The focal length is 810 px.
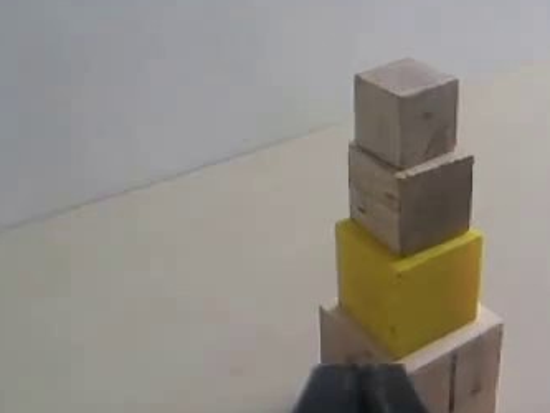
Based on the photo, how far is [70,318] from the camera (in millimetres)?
626

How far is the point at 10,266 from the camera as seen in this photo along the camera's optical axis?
0.688m

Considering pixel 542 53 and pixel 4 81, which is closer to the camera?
pixel 4 81

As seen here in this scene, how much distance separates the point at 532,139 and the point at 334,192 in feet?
0.739

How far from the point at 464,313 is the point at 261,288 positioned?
21.5 centimetres

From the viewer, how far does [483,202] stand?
0.723m

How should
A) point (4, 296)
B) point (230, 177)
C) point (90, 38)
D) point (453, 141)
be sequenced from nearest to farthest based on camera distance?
point (453, 141) < point (4, 296) < point (90, 38) < point (230, 177)

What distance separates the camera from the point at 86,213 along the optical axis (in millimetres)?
750

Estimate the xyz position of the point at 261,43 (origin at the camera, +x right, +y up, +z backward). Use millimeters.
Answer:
(-12, 156, -785)

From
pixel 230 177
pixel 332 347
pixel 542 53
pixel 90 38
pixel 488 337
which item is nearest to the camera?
pixel 488 337

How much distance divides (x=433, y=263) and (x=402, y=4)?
1.612 ft

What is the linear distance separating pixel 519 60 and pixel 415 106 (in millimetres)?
646

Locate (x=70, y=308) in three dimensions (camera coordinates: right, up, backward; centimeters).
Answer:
(-15.3, -7.7, -63.6)

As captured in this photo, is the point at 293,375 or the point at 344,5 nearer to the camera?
the point at 293,375

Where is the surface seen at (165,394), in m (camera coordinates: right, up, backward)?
(-0.071, -0.124, -0.550)

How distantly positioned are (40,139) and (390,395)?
2.148 feet

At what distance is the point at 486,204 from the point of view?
71.9 cm

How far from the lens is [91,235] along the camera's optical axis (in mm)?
721

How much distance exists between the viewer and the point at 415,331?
443mm

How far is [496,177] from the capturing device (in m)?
0.757

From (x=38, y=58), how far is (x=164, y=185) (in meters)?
0.164

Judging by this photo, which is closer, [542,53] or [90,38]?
[90,38]

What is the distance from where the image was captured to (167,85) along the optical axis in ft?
2.476
